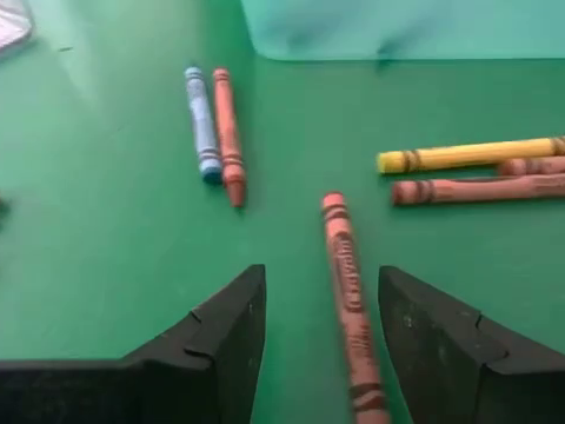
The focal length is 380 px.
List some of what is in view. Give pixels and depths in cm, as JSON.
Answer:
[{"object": "orange-red crayon", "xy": [345, 283], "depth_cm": 11.7}]

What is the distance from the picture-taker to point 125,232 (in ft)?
0.467

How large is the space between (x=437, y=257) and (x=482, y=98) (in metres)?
0.098

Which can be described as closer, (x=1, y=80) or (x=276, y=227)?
(x=276, y=227)

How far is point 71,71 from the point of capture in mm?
217

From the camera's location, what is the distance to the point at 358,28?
0.642 feet

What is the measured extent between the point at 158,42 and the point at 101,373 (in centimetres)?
23.6

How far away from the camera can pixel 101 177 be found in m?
0.162

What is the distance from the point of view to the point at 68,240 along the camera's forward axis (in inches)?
5.58

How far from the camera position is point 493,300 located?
11.7cm

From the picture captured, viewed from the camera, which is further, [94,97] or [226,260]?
[94,97]

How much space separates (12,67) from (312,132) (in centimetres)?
18.5

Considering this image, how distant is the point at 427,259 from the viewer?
12.7 cm

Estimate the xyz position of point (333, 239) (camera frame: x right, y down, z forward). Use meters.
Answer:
(0.017, 0.009, 0.128)

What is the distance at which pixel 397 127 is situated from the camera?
0.561 feet

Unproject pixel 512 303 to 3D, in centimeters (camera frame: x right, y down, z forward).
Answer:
(7.1, 2.8, 11.6)

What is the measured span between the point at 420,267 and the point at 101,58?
0.211 metres

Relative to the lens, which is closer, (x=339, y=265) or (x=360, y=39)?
(x=339, y=265)
